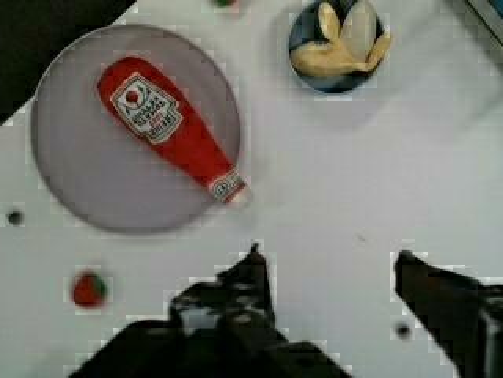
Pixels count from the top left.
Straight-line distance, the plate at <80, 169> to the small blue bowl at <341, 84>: 33 centimetres.
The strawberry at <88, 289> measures 4 centimetres across.
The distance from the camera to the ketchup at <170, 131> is 54 centimetres.
